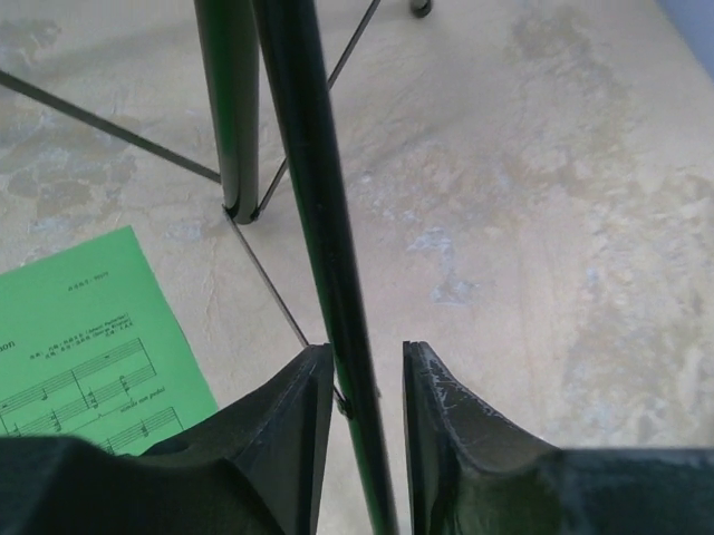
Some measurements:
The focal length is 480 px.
### Is pixel x=16, y=377 nearer the camera than pixel x=551, y=290, or is it the reverse?
[A] pixel x=551, y=290
[B] pixel x=16, y=377
B

### Is pixel x=10, y=396 more remote from the camera than pixel x=415, y=151?
[A] No
[B] Yes
A

### Can you tell how far pixel x=156, y=101 is from the camera?
[A] 17.6 cm
[B] 9.7 cm
[C] 32.1 cm
C

### Find the depth of pixel x=77, y=303.
[A] 46.4 cm
[B] 27.8 cm
B

### Next, the distance between pixel x=415, y=151 and pixel x=77, y=303.
[A] 36.7 cm
[B] 23.5 cm
B

### i need the depth for pixel x=34, y=108
[A] 30.5 cm
[B] 91.3 cm
[C] 52.8 cm
A

### Not the pixel distance, the real one: how far is pixel x=156, y=101 from pixel x=34, y=108?
[A] 17.8 cm
[B] 11.1 cm
[C] 6.9 cm
[D] 28.6 cm
C

### Could you tell me how far apart pixel x=16, y=377 and pixel x=10, y=396 really are?
1.0 cm.

